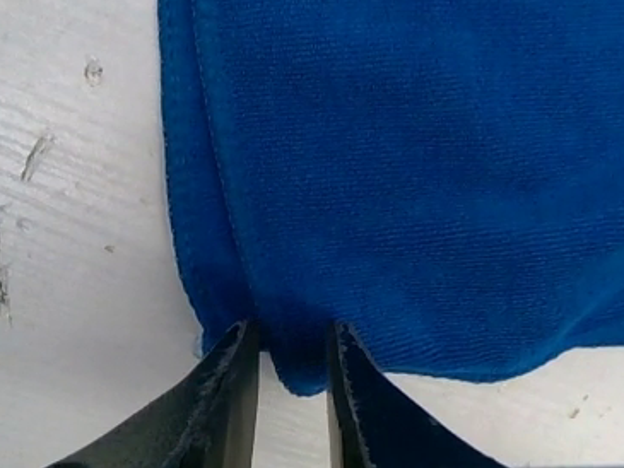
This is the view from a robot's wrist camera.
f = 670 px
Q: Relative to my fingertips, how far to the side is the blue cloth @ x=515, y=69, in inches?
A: right by 2.1
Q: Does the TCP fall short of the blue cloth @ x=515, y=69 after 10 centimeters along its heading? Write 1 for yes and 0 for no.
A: 0
